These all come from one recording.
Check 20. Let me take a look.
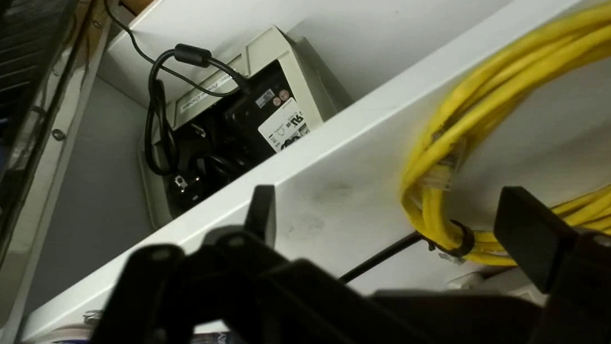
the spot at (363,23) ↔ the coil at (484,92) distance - 0.369 meters.
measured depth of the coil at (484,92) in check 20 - 0.146 meters.
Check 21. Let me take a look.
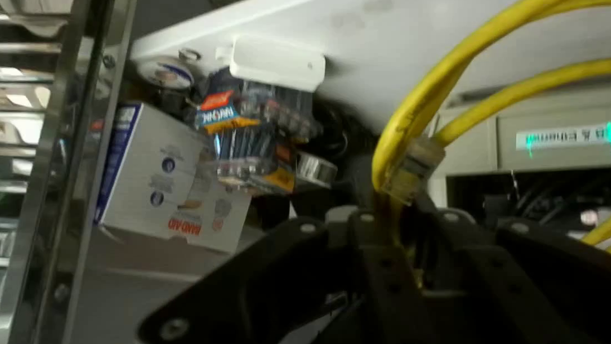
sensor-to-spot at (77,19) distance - 0.312 meters.
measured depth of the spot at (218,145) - 0.362 meters.
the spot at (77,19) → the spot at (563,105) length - 0.363 meters.
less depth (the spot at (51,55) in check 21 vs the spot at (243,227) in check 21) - The spot at (51,55) in check 21.
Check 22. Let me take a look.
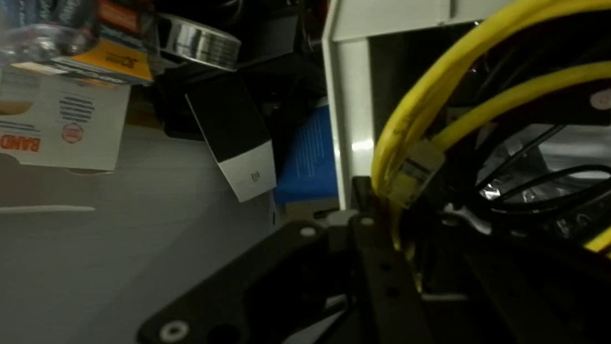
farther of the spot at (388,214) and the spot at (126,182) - The spot at (126,182).
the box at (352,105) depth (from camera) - 0.194 meters.
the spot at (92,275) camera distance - 0.365 meters.
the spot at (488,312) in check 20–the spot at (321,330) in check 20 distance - 0.038 meters.
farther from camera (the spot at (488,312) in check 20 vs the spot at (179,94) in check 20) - The spot at (179,94) in check 20.
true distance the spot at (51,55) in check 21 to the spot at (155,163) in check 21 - 0.108 meters.
